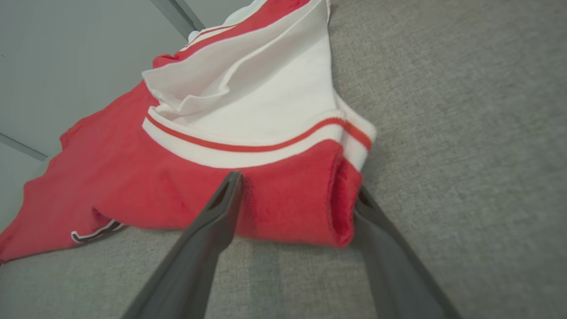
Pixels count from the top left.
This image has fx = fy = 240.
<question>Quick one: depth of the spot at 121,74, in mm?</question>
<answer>Estimated at 676 millimeters.</answer>
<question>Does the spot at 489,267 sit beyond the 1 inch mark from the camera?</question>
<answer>Yes.</answer>
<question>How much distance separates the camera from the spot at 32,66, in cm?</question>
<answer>Looks like 64.0 centimeters.</answer>
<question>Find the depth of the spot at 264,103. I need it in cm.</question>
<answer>It's roughly 13.5 centimeters from the lens.</answer>
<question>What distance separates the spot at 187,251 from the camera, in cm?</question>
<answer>6.8 centimeters, roughly.</answer>
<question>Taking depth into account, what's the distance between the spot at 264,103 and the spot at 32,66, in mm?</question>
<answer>Best guess: 896 millimeters.</answer>
